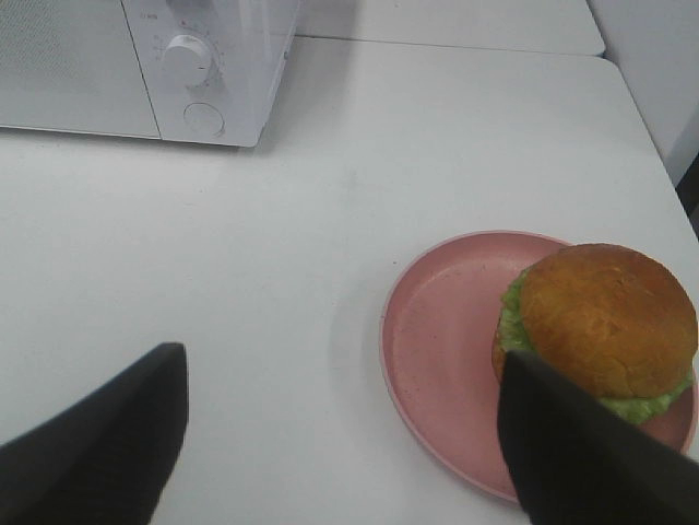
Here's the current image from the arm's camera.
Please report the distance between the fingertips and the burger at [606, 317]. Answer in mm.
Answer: 229 mm
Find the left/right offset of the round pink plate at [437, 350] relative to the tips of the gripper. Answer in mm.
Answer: Right by 67 mm
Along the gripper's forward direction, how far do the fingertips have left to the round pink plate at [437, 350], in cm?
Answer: 23.7 cm
